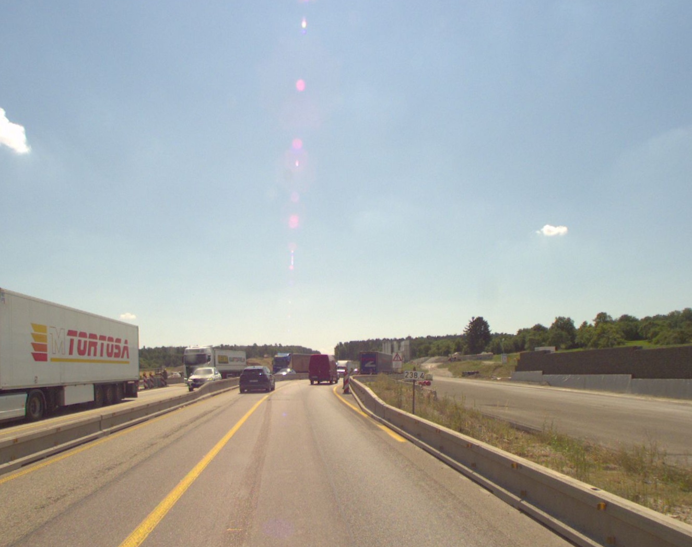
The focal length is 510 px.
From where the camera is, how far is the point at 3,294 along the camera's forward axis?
13.8 meters

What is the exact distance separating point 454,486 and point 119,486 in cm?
426

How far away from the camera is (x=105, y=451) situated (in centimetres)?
858

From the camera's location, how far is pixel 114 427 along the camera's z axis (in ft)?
37.7

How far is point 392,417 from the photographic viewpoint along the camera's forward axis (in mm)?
12557

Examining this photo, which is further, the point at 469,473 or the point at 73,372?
the point at 73,372

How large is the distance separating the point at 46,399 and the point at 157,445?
939cm

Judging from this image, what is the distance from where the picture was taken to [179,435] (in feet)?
34.7

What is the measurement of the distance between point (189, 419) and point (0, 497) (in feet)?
29.6

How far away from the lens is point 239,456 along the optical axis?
26.2 feet

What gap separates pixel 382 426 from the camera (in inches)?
492

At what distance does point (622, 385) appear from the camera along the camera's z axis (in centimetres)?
5862

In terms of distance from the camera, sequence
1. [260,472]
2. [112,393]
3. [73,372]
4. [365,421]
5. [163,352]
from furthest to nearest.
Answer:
[163,352]
[112,393]
[73,372]
[365,421]
[260,472]

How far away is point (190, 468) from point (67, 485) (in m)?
1.72

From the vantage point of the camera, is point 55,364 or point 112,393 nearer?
point 55,364

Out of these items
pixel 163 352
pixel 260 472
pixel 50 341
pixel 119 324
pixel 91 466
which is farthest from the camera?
pixel 163 352

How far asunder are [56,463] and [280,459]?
149 inches

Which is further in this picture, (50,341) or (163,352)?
(163,352)

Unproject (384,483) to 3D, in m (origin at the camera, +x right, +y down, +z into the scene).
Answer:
(0.48, 2.70, 6.39)

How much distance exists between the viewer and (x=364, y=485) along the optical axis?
6160 mm

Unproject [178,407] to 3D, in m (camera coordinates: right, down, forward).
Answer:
(-6.50, 5.01, 18.32)

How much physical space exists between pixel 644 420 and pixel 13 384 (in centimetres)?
3017

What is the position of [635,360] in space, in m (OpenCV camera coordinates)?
(30.20, 9.48, 57.25)
